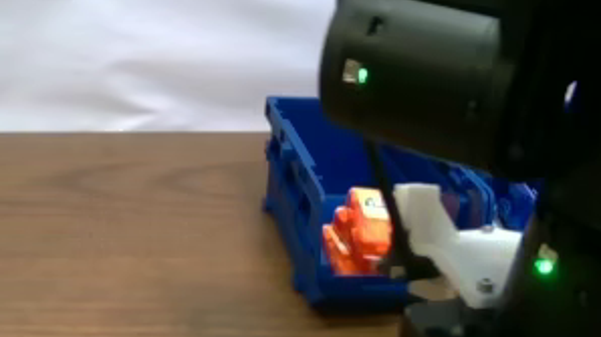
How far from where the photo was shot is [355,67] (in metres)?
0.21

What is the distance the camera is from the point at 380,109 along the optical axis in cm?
20.7

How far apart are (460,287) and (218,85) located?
0.38 m

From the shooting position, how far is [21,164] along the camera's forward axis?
530 millimetres

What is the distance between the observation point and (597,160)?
0.19 metres

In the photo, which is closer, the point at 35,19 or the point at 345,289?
the point at 345,289

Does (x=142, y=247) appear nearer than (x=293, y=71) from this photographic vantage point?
Yes

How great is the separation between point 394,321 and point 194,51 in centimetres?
30.5

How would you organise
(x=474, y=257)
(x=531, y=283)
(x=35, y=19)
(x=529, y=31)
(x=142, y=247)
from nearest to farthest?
(x=529, y=31)
(x=531, y=283)
(x=474, y=257)
(x=142, y=247)
(x=35, y=19)

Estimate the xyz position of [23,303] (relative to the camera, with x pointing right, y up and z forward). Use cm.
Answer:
(-16.7, -8.1, 36.9)

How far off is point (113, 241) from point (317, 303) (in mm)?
151

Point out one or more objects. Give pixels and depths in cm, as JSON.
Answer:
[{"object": "orange candy", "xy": [362, 235], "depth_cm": 40.5}]

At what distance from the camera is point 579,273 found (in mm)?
200

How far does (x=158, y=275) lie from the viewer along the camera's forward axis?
0.41 m

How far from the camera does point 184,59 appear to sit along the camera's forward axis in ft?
1.91

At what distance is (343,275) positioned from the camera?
0.38 m

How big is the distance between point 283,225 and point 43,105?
26.8 cm

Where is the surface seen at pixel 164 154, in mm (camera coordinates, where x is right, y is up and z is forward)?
(-122, 13, 579)
